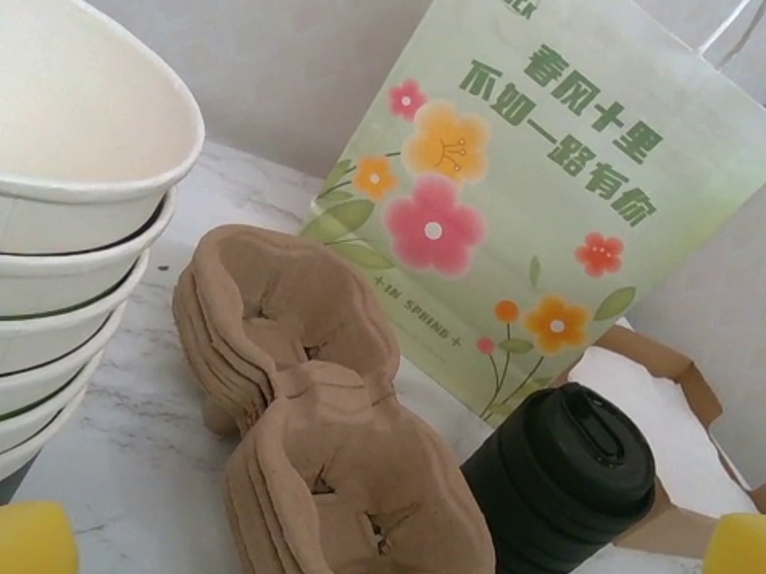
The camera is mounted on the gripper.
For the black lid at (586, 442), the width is 7.9cm.
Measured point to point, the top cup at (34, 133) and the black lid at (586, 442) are 28.5cm apart.
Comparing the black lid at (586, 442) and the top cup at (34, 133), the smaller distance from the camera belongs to the top cup.
